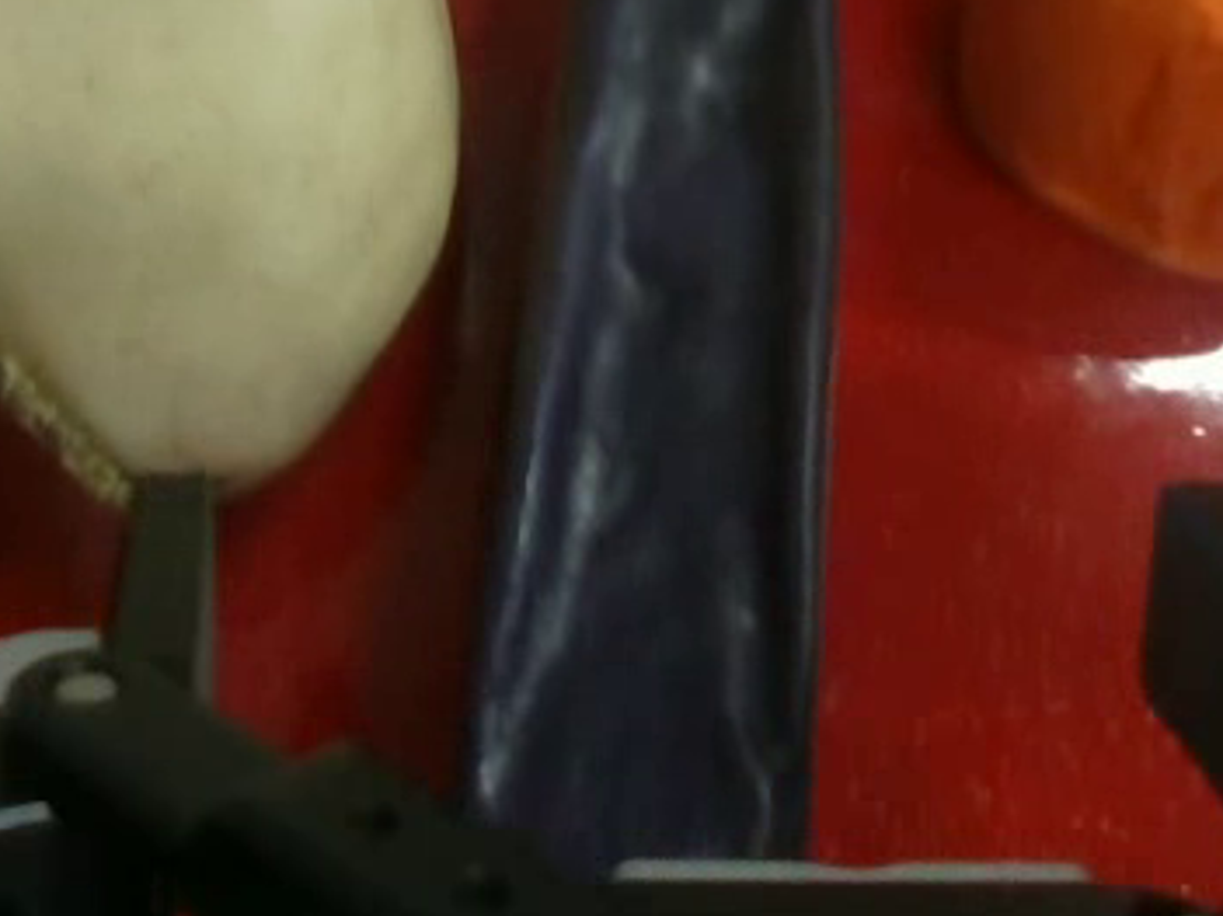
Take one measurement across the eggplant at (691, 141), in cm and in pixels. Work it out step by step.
Actual span ≈ 3.0 cm
Edges: (553, 133), (838, 150)
Apparent span = √((838 − 553)² + (150 − 133)²) = 286 px
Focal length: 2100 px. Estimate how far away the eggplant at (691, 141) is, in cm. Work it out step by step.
Depth = focal length × actual span / apparent span = 2100 × 3.0 / 286 = 22.0 cm
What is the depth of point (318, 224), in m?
0.208
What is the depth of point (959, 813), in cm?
22.5
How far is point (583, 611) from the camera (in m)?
0.201
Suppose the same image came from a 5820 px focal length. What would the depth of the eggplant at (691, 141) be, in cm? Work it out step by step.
Depth = focal length × actual span / apparent span = 5820 × 3.0 / 286 = 61.0 cm
